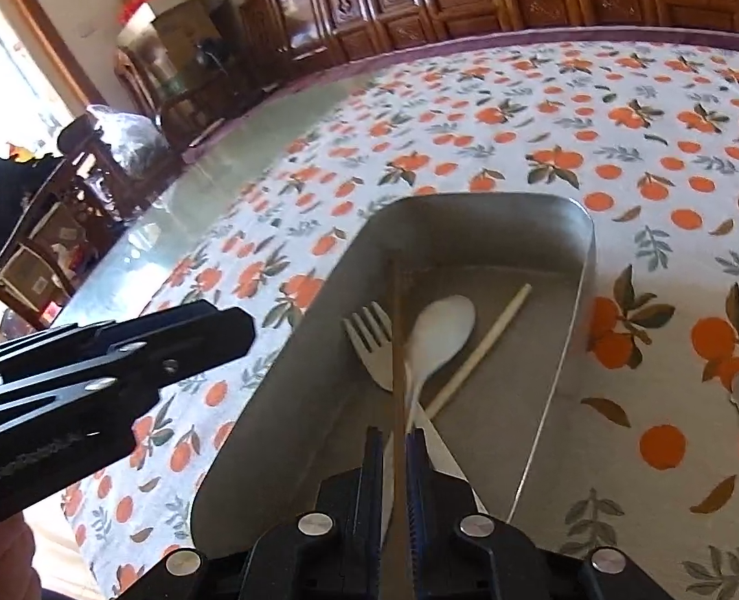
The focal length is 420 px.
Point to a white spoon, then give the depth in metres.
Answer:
(442, 325), 0.209 metres

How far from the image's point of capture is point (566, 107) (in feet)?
1.149

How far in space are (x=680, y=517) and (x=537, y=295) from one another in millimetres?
135

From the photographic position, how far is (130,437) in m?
0.091

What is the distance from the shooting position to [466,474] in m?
0.168

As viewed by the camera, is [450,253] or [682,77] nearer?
[450,253]

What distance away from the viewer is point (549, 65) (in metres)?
0.446

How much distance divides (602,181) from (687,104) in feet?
0.574

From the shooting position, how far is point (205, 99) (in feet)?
5.166

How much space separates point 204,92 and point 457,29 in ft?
3.500

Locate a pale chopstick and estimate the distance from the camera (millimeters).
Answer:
(487, 342), 206 millimeters

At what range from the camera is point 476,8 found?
41.47 inches

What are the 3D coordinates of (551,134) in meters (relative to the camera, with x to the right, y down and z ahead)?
(0.155, -0.147, 0.325)

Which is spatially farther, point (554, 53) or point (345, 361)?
point (554, 53)

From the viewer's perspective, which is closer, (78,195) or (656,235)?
(656,235)

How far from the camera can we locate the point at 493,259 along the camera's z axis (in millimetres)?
236

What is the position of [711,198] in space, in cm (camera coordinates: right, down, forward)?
(22.3, -7.4, 20.6)

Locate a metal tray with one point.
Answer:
[531, 260]

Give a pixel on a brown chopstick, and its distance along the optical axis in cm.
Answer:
(398, 356), 21.0 cm

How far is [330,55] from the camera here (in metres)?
1.483

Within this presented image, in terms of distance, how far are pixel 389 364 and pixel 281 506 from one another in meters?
0.091
